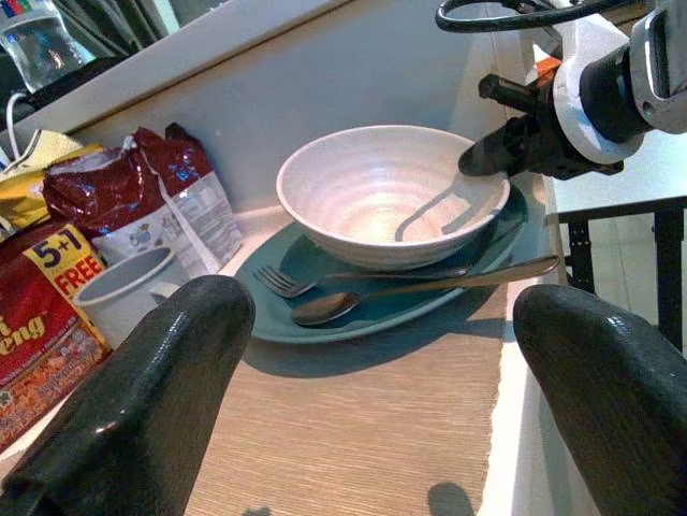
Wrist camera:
Query: Give a pixel on a fork, and its distance along the optical axis in cm. Write "unknown" for anything that's not in the picture.
Result: (281,282), 36.9 cm
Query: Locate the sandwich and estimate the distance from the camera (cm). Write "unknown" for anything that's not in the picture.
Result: unknown
